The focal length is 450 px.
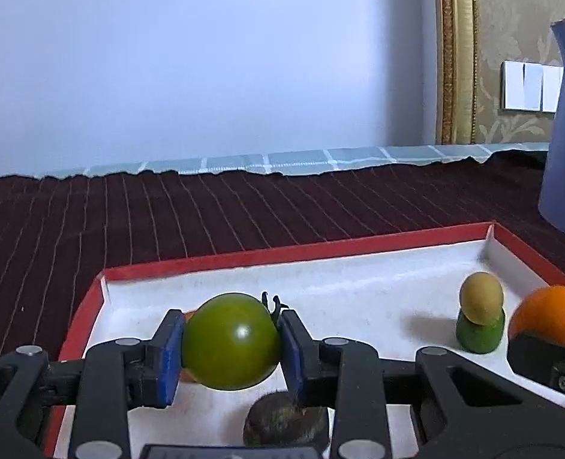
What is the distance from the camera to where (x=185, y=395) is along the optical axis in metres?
0.238

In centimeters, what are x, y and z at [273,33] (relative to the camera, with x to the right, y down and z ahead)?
(-1.2, -37.8, 81.5)

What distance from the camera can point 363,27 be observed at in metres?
0.806

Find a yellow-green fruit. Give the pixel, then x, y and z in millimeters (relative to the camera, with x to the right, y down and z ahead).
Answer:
(482,291), at (115, 36, 239)

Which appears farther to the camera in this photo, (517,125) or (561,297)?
(517,125)

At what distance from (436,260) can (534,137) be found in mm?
611

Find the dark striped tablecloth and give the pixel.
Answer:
(8,246)

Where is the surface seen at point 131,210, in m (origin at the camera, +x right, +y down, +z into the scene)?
(-0.167, -0.021, 0.478)

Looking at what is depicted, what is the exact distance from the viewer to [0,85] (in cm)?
84.0

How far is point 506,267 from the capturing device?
1.084 ft

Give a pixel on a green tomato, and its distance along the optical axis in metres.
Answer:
(231,340), 0.130 metres

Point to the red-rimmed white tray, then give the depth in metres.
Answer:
(296, 255), 0.322 metres

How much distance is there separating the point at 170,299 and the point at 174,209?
18.9cm

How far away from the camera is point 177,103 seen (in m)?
0.873

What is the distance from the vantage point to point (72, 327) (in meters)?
0.239

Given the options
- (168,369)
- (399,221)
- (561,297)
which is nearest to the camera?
(168,369)

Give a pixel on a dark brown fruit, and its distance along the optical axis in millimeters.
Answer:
(284, 420), 196 millimeters

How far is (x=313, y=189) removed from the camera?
52.3 cm

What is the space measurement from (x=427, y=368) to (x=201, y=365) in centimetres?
7.0

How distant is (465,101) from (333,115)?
269 millimetres

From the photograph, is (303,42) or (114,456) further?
(303,42)

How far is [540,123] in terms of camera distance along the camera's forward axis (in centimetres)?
76.7
